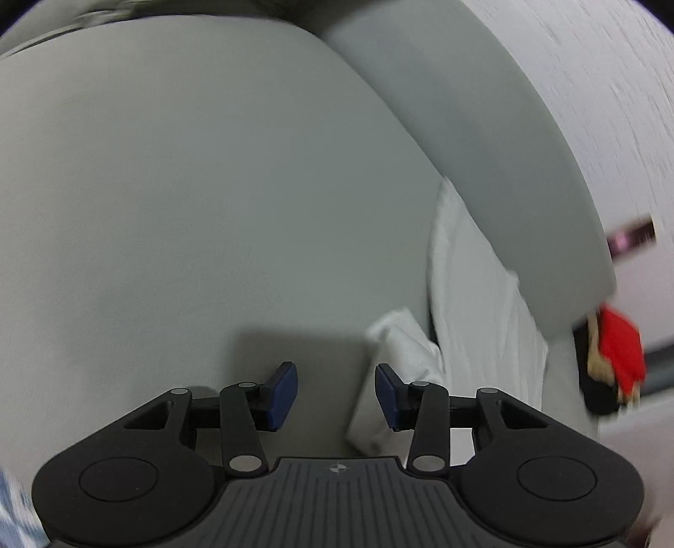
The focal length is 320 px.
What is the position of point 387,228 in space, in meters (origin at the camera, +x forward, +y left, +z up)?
(0.294, -0.046, 0.067)

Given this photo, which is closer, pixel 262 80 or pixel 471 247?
pixel 262 80

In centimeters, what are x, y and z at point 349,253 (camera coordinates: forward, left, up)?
(24.3, -0.8, 3.5)

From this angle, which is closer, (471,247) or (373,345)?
(373,345)

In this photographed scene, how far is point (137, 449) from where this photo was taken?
0.184 feet

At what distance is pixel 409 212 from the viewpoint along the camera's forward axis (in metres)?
0.335

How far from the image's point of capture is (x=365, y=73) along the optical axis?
17.05 inches

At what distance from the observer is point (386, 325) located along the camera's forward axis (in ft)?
0.794

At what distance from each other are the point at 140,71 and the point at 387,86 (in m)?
0.409

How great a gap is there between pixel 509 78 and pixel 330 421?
589mm

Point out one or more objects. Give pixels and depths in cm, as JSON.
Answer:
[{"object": "bare seat", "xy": [211, 190], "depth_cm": 17.7}, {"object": "curved grey backrest", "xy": [485, 139], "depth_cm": 44.9}]

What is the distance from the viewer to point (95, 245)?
12.0cm

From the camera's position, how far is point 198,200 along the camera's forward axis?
169 millimetres

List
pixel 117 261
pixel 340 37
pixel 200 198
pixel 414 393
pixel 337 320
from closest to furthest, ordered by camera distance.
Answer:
pixel 414 393 < pixel 117 261 < pixel 200 198 < pixel 337 320 < pixel 340 37

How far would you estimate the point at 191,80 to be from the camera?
19.2 cm

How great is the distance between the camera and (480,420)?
3.27 inches

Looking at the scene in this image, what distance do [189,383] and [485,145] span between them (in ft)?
1.799

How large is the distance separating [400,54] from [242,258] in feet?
1.580
